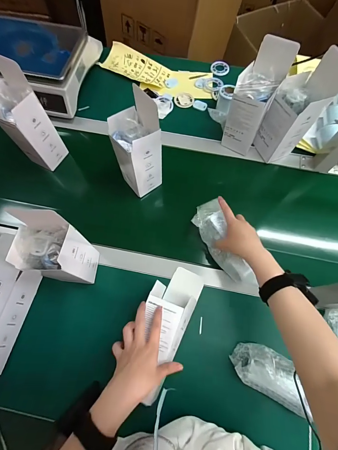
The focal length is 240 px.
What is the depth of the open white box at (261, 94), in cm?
55.6
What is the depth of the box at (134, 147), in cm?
52.3
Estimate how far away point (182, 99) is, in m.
0.710
